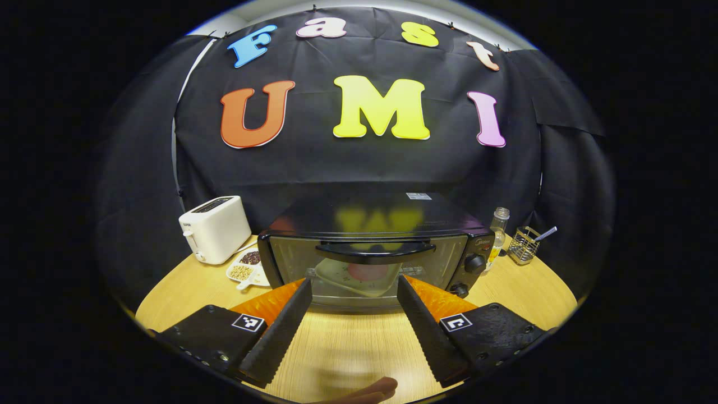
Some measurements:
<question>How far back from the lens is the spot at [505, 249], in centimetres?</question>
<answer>Depth: 39 cm.</answer>
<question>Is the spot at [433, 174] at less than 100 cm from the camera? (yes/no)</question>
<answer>yes</answer>
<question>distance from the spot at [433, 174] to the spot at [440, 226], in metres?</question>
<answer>Estimated: 0.42 m.</answer>
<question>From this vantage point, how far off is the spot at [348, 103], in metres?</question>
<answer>Roughly 0.50 m.</answer>
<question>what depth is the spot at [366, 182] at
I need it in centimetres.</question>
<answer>The spot at [366, 182] sits about 56 cm away.</answer>
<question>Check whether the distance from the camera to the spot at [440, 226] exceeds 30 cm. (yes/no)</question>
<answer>no</answer>
